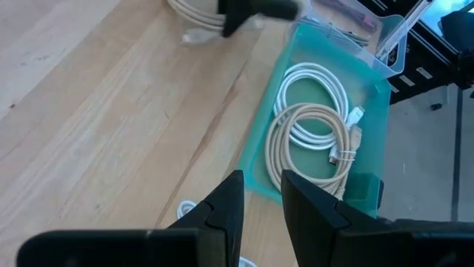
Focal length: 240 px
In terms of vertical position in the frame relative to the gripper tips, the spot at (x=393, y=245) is further down.
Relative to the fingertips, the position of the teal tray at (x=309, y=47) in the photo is higher.
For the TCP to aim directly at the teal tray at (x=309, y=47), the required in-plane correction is 11cm right and 6cm up.
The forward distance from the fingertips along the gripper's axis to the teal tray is 32cm.
